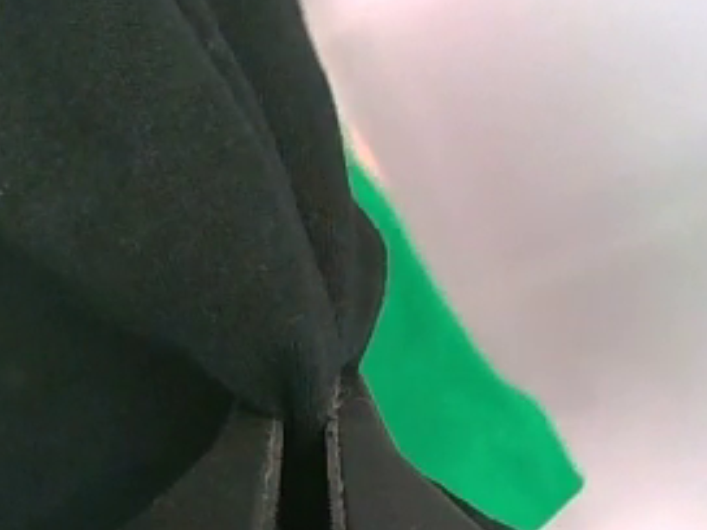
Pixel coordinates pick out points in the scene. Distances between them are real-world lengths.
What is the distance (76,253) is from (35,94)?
0.074 ft

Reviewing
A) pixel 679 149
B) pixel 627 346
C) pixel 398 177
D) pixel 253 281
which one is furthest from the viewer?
pixel 398 177

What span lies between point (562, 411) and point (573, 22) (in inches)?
5.80

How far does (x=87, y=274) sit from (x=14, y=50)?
33 mm

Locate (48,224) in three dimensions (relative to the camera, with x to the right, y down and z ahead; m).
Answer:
(-0.042, -0.005, 0.138)

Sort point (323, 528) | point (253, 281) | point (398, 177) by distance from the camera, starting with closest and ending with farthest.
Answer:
point (323, 528) < point (253, 281) < point (398, 177)

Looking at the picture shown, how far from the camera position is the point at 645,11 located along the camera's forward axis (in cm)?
31.3

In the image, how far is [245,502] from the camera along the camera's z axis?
94 mm

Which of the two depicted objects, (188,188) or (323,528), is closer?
(323,528)

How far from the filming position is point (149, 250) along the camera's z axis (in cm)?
13.3

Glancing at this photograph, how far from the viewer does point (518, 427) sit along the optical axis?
0.324m

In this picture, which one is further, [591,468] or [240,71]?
[591,468]

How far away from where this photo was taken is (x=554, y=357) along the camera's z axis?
0.388 meters

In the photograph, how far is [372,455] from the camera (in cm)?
10.8

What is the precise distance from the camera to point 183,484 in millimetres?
99

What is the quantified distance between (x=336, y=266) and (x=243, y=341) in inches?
0.70

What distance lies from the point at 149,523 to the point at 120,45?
7.2 centimetres

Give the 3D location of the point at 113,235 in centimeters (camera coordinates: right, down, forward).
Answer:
(-3.2, -0.4, 13.5)

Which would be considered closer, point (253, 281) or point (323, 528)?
point (323, 528)

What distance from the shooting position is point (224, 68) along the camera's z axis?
0.451ft

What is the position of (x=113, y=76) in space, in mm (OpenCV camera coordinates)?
(-32, -25, 136)

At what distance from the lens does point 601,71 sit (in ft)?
1.085

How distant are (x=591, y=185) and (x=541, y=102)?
0.111 feet
